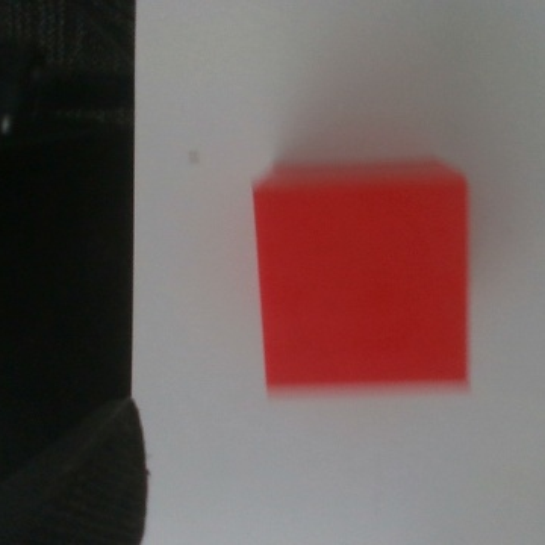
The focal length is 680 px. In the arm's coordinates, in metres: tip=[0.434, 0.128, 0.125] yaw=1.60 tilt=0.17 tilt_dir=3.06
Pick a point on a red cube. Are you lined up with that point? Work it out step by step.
Red cube: at (364, 279)
Going straight down, the gripper lands at: (346, 365)
Gap right in the picture ≈ 0.005 m
Gap up in the picture ≈ 0.021 m
Picture right, in the arm's axes = (cos(yaw), sin(yaw)) = (cos(1.60), sin(1.60)) = (-0.029, 1.000)
Picture up, in the arm's axes = (-sin(yaw), cos(yaw)) = (-1.000, -0.029)
Move = gap right * picture right + gap up * picture up = 0.005 * (-0.029, 1.000) + 0.021 * (-1.000, -0.029) = (-0.021, 0.004) m
Target = tip + move = (0.434, 0.128) + (-0.021, 0.004) = (0.413, 0.132) m
Distance to move = sqrt((-0.021)^2 + 0.004^2) = 0.021 m
Lined up (within 0.02 m)? 0.021 >= 0.02, so no
